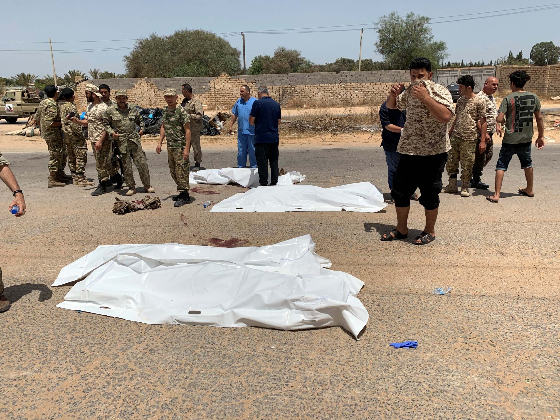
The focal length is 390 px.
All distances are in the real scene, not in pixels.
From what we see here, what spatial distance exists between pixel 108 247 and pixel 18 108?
2704 centimetres

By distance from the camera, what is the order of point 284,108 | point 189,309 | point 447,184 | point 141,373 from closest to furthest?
point 141,373, point 189,309, point 447,184, point 284,108

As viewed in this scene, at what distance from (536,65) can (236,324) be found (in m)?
59.0

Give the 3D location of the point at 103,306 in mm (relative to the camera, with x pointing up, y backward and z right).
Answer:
(-808, -3295, -1478)

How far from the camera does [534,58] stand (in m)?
55.2

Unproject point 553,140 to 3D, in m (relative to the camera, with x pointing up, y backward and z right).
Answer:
(2.34, -13.22, 9.20)

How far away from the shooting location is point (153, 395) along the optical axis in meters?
2.38

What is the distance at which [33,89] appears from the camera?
2686 centimetres

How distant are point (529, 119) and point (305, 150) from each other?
7539mm

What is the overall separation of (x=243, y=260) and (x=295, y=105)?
25.0m

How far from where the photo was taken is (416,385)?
7.82ft

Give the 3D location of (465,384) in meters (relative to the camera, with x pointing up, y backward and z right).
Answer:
(-1.06, -2.37, 1.12)

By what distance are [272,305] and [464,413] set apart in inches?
56.9

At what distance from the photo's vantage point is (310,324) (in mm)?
2953

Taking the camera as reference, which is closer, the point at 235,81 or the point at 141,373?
the point at 141,373

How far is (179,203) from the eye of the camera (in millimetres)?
6516

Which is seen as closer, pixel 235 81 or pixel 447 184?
pixel 447 184

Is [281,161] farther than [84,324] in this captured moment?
Yes

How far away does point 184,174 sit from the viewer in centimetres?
651

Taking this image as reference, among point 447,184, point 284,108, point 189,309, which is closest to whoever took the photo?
point 189,309

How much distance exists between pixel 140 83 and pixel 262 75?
8783 mm

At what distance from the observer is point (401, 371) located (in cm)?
251

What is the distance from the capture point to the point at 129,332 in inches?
118
